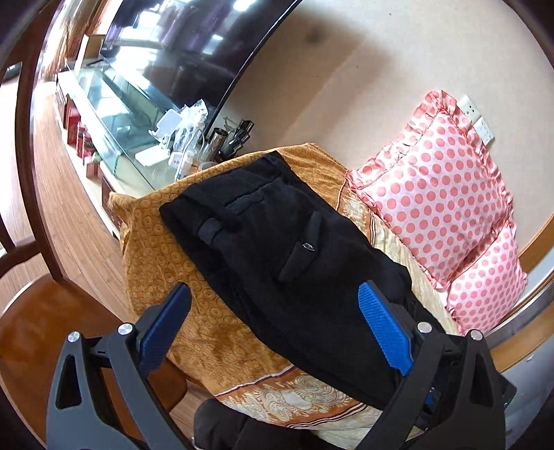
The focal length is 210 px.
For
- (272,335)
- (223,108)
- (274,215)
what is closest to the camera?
(272,335)

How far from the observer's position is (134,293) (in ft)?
0.686

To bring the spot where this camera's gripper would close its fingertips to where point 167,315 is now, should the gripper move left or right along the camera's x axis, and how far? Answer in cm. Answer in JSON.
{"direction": "left", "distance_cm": 4.7}

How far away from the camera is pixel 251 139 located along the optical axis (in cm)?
74.4

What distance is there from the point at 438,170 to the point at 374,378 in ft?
1.796

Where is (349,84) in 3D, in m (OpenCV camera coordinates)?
(0.230, -0.447, 0.533)

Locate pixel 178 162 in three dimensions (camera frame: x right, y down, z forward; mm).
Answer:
(-282, -183, 549)

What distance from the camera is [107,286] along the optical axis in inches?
24.55

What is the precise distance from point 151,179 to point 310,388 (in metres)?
0.604

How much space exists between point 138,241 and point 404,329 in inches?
8.01

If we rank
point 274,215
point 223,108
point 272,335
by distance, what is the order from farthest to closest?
point 223,108, point 274,215, point 272,335

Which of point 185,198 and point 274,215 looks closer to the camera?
point 185,198

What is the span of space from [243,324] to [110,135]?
30.25 inches

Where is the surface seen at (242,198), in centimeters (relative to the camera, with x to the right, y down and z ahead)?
(-2.9, -2.3, 18.1)

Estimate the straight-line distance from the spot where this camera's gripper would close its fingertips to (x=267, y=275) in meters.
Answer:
0.017

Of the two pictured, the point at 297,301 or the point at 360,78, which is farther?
the point at 360,78

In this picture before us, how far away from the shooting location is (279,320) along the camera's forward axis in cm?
13.5

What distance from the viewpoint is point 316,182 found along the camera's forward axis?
0.401 m

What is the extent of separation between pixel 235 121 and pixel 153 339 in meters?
0.801

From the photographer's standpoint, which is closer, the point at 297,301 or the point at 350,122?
the point at 297,301

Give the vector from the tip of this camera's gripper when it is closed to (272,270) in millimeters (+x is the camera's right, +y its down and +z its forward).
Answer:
(-2, -2, 23)

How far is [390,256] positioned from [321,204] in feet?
0.765

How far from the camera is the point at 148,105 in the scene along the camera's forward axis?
2.267 ft

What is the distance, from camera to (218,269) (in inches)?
5.87

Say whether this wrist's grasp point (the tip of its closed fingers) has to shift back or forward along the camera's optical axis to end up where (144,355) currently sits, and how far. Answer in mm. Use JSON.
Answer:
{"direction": "back", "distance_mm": 76}

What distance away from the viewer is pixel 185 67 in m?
0.527

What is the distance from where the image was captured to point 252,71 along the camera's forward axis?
61.5 cm
